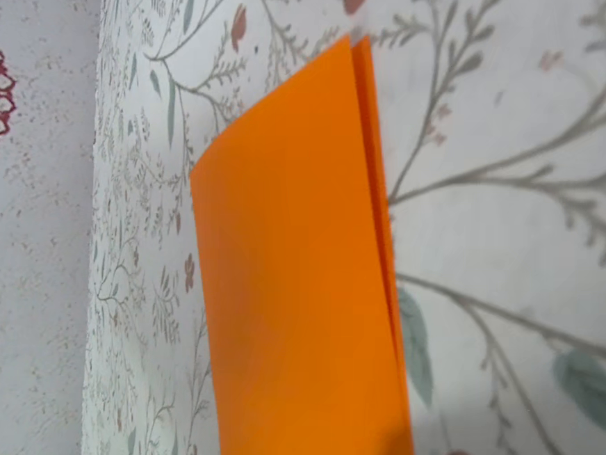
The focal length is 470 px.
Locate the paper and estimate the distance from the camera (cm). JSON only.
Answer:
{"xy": [292, 294], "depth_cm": 13.3}

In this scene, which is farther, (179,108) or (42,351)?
(42,351)

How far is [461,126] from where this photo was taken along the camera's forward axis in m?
0.083

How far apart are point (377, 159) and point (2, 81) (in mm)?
620

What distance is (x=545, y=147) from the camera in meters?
0.067

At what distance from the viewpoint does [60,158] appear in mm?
627

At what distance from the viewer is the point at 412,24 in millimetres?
96

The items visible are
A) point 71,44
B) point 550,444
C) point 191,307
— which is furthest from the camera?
point 71,44

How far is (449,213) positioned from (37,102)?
639 millimetres

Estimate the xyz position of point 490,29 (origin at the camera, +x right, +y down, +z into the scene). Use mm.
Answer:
(33, -32, 78)

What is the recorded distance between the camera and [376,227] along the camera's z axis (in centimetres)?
10.2

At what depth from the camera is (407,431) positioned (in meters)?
0.091

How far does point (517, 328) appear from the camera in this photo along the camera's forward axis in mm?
70

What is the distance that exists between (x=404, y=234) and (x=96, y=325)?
1.571ft

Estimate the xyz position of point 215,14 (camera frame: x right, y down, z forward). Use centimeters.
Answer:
(-3.5, -8.4, 21.2)

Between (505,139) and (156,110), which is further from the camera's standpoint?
(156,110)

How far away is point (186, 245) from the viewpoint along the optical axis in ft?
0.773

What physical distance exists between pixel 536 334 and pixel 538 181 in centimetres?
2.2
